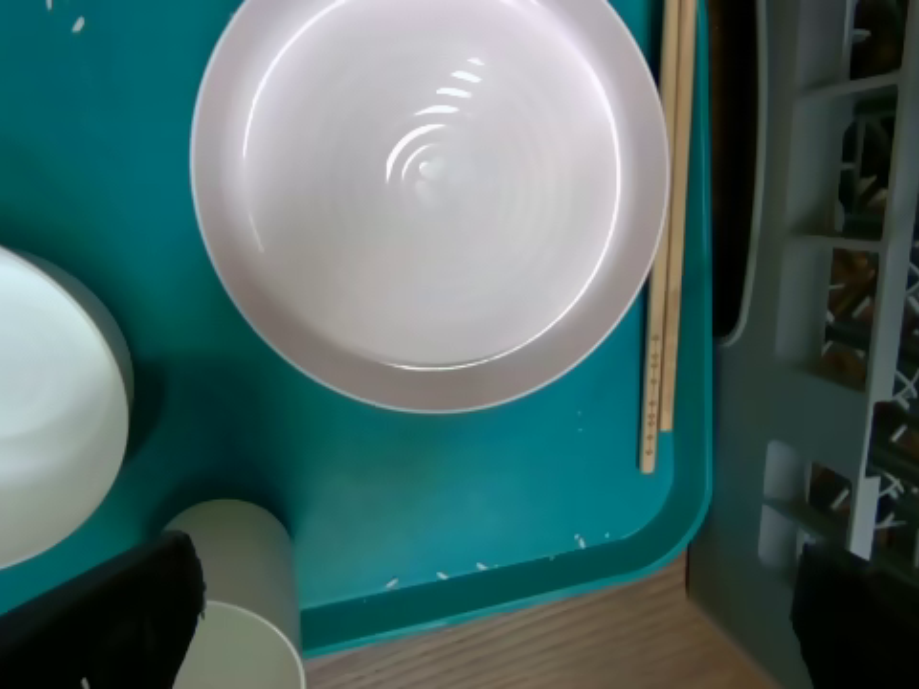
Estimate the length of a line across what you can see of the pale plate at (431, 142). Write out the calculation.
Actual span ≈ 18.4 cm
Edges: (196, 205), (665, 205)
Span in pixels = 665 - 196 = 469 px
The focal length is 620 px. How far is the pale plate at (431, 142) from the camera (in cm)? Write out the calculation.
Distance from the camera = focal length * actual span / span in pixels = 620 * 18.4 / 469 = 24.3 cm
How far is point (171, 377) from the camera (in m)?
0.254
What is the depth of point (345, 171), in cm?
24.7
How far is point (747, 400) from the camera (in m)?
0.281
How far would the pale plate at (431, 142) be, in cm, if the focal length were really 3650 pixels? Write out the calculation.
Distance from the camera = focal length * actual span / span in pixels = 3650 * 18.4 / 469 = 143.2 cm
